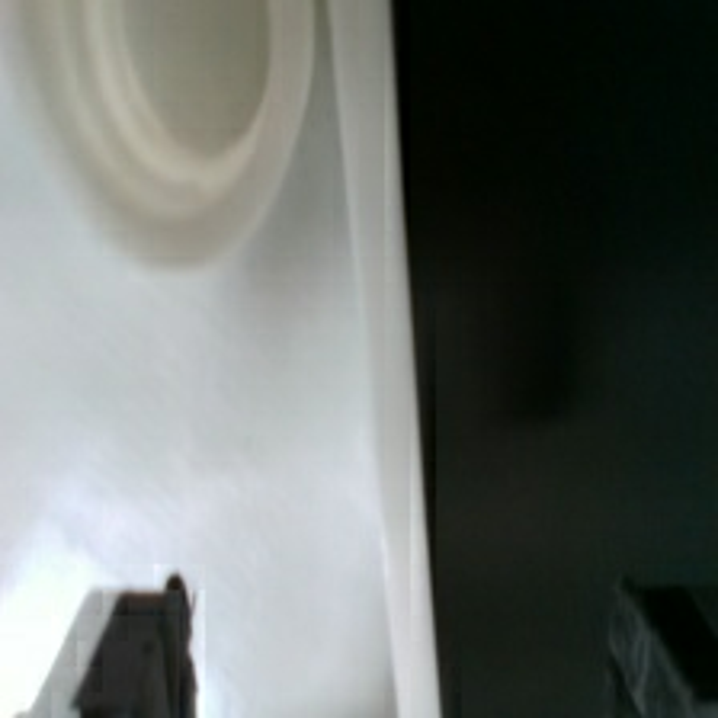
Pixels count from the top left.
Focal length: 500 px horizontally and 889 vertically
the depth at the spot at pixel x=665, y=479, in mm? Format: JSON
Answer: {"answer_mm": 98}
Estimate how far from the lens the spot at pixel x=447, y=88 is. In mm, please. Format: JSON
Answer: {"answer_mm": 81}
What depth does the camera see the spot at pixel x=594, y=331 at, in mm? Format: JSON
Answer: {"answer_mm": 91}
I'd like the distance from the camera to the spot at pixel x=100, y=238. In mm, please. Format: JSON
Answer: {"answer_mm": 82}
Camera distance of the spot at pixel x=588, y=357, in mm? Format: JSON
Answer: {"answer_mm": 92}
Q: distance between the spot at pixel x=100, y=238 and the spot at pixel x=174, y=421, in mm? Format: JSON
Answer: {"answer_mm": 21}
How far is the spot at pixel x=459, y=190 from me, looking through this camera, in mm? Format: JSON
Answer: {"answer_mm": 84}
